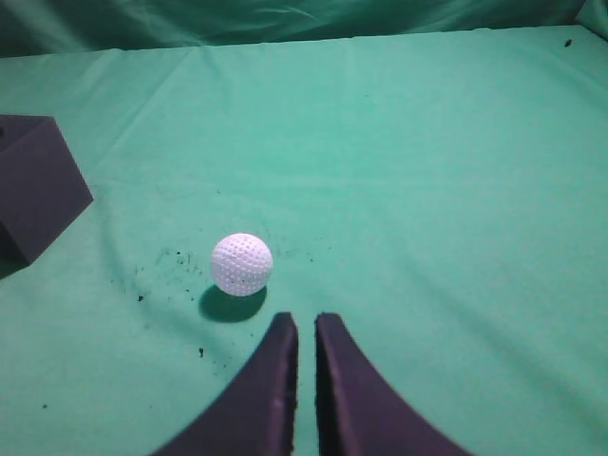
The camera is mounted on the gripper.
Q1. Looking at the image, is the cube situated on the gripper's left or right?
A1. Left

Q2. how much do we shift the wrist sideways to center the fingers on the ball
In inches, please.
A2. Left by 1.3 inches

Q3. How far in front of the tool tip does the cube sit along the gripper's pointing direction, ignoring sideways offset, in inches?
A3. 8.8 inches

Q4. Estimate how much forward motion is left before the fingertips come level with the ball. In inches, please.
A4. 5.4 inches

